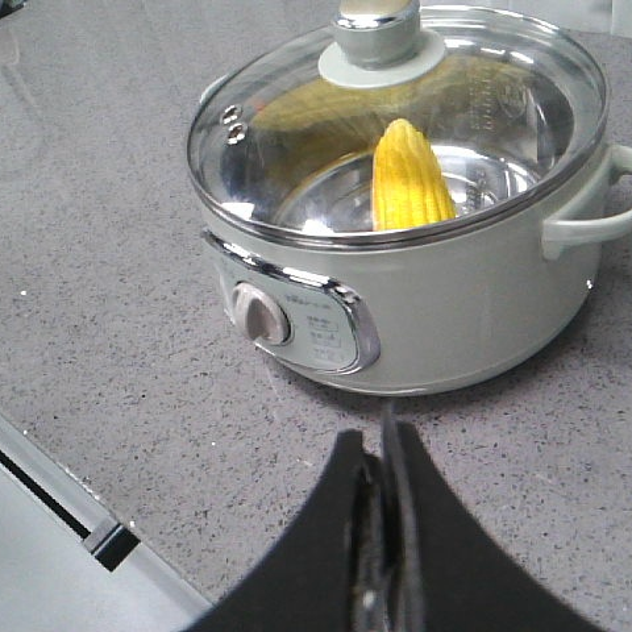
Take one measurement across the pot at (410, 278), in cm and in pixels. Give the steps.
Physical span ~ 24.4 cm
Edge pixels: (225, 309), (605, 77)
Span in pixels = sqrt((605 - 225)**2 + (309 - 77)**2) = 445 px
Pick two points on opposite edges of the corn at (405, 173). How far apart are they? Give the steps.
Physical span ~ 4.4 cm
Edge pixels: (373, 177), (441, 170)
Span in pixels = sqrt((441 - 373)**2 + (177 - 170)**2) = 68 px
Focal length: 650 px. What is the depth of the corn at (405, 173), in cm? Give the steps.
Depth = focal length * physical span / span in pixels = 650 * 4.4 / 68 = 42.1 cm
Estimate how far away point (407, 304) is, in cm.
31.9
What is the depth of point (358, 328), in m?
0.326
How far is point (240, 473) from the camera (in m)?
0.382
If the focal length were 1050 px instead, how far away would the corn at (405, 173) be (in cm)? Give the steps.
Depth = focal length * physical span / span in pixels = 1050 * 4.4 / 68 = 67.9 cm
